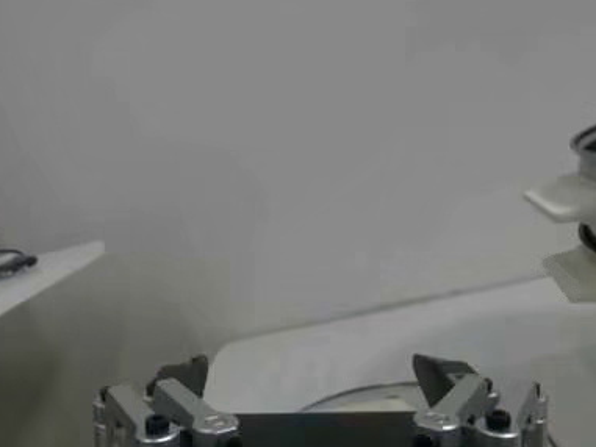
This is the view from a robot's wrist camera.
Work out how far the spot at pixel x=17, y=130 is from the camera's viewpoint. In inches, please. Round it.
30

I need the depth offset of the spot at pixel x=466, y=221 relative to the spot at pixel x=560, y=435, please. In inches, please. Round it.
12

For this image, determine the depth of the spot at pixel x=388, y=278. In inches, please. Round it.
29

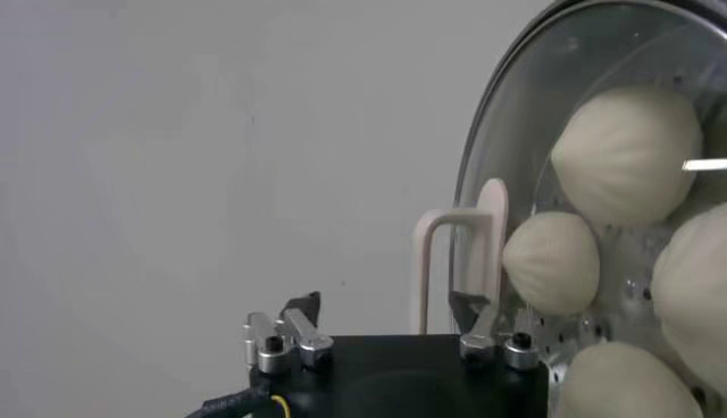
Work out how far the spot at pixel x=193, y=285 is from the camera's viewpoint. In inches, please. Round it.
21

I need the depth offset of the spot at pixel x=479, y=91 relative to the spot at pixel x=496, y=83, please. In inches, please. Round it.
11

For this image, determine the depth of the spot at pixel x=83, y=369. In inches, please. Round it.
22

